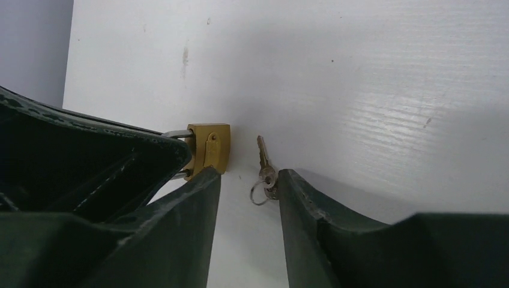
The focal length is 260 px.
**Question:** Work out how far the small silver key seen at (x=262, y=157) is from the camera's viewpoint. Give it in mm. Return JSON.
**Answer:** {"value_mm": 169}

